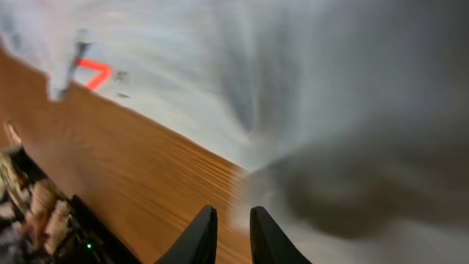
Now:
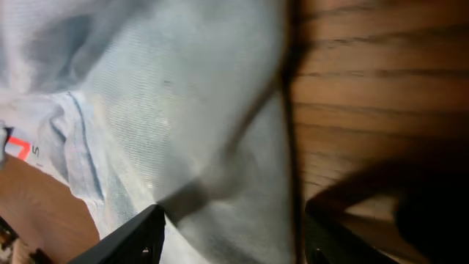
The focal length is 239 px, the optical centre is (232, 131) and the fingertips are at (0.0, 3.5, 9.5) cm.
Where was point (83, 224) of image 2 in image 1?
[154, 175]
